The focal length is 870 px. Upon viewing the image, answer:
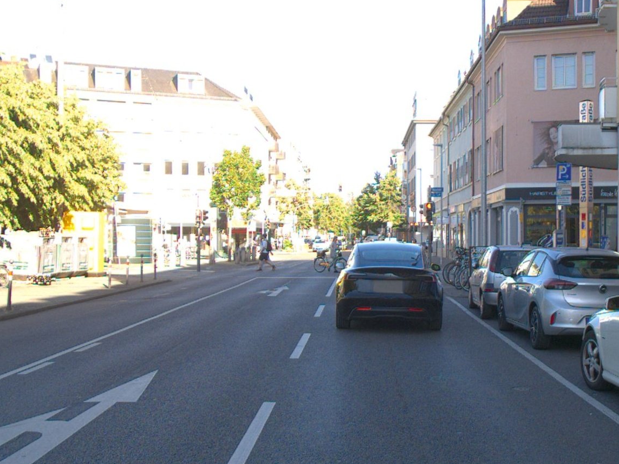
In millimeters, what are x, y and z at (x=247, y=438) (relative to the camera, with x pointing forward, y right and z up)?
(6845, -481, -1530)

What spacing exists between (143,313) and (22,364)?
287 inches

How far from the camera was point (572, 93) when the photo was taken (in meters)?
40.7

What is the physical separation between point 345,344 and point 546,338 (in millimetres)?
2963

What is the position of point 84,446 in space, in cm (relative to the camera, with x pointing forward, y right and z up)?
(661, -166, -151)

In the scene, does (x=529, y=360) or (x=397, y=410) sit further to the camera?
(x=529, y=360)

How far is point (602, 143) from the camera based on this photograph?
76.9 feet

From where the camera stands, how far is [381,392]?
8.90 m

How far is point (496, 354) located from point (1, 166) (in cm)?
2065

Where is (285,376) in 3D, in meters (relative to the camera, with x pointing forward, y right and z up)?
(9.97, -0.27, -1.56)

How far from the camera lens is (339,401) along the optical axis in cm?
829

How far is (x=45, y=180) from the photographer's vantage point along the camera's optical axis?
98.0 ft

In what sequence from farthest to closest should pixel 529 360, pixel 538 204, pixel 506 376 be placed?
1. pixel 538 204
2. pixel 529 360
3. pixel 506 376

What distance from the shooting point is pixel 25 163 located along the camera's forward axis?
29.8m

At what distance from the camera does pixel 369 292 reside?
1412 cm

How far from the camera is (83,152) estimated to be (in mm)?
34427

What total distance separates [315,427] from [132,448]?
1484 millimetres

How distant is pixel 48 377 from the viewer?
33.4 feet

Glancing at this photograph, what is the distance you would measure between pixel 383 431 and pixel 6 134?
23.8 meters

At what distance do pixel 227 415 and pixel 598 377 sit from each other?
4.00m

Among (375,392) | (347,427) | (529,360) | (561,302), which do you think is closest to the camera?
(347,427)

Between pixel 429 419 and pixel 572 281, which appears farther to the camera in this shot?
pixel 572 281

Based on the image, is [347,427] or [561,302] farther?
[561,302]
